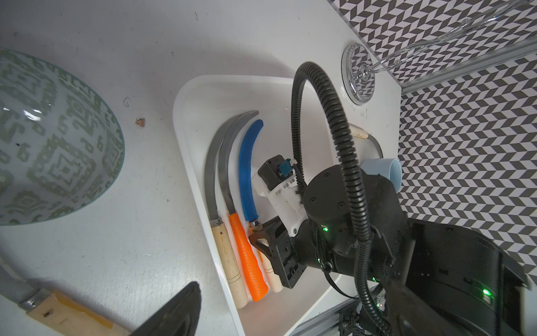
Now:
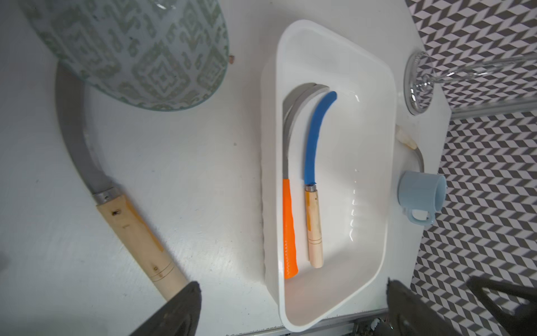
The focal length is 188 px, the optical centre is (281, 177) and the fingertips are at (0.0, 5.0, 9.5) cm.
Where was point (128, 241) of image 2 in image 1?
[70, 333]
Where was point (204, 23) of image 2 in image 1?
[91, 110]
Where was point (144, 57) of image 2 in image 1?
[39, 157]
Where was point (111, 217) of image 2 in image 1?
[45, 319]
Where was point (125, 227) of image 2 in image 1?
[62, 322]
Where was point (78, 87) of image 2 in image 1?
out of view
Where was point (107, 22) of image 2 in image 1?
out of view
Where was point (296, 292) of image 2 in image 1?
[259, 317]
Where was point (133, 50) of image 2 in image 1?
[24, 155]
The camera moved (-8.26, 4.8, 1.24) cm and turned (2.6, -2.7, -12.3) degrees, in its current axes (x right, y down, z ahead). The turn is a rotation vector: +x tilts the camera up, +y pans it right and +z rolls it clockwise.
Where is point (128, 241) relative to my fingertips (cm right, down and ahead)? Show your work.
Match in image 1: (70, 333)
Lens distortion: small
Corrected for the turn = (70, 333) rotated by (-2.6, 2.7, 12.3) degrees = (55, 291)
Shift in x = 55 − 128 = -73 px
Pixels from centre = 55 − 281 = -226 px
Depth = (focal length × move right − pixels from centre × move ahead) ÷ shift = (188 × (-8.26) − (-226) × 1.24) ÷ (-73) = (-1552.88 − (-280.24)) ÷ (-73) = -1272.64 ÷ (-73) = 17.4 cm
Right of the camera ≈ -14.3 cm
Down from the camera ≈ 5.5 cm
Offset = (right, down, depth) − fingertips = (-14.3, 5.5, 17.4) − (0.0, 5.0, 9.5) = (-14.3, 0.5, 7.9) cm
Is that point where the fingertips would close? no
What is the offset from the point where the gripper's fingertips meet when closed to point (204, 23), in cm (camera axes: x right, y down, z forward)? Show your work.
Match in image 1: (91, 110)
Lens distortion: small
Corrected for the turn = (91, 110) rotated by (-2.6, 2.7, 12.3) degrees = (128, 87)
Shift in x = 128 − 204 = -76 px
Pixels from centre = 128 − 281 = -153 px
Depth = (focal length × move right − pixels from centre × move ahead) ÷ shift = (188 × (-8.26) − (-153) × 1.24) ÷ (-76) = (-1552.88 − (-189.72)) ÷ (-76) = -1363.16 ÷ (-76) = 17.9 cm
Right of the camera ≈ -7.4 cm
Down from the camera ≈ -13.8 cm
Offset = (right, down, depth) − fingertips = (-7.4, -13.8, 17.9) − (0.0, 5.0, 9.5) = (-7.4, -18.8, 8.4) cm
Is that point where the fingertips would close? no
